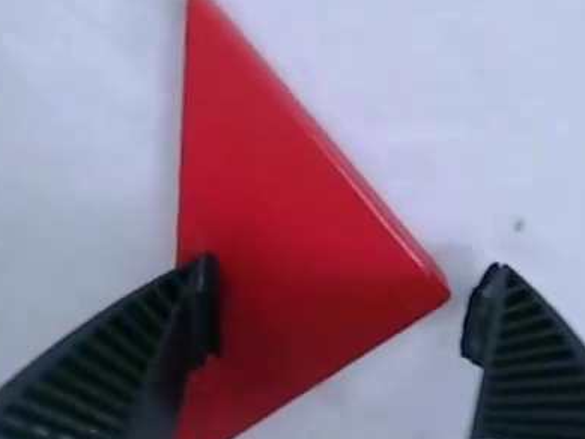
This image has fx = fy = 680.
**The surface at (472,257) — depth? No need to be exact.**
133 mm.

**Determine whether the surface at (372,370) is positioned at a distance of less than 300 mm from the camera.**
Yes.

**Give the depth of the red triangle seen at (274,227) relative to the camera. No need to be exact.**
122 mm.

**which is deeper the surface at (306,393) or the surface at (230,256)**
The surface at (306,393).

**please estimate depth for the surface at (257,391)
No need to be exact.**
136 mm.

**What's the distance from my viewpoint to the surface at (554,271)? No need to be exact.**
133 mm.

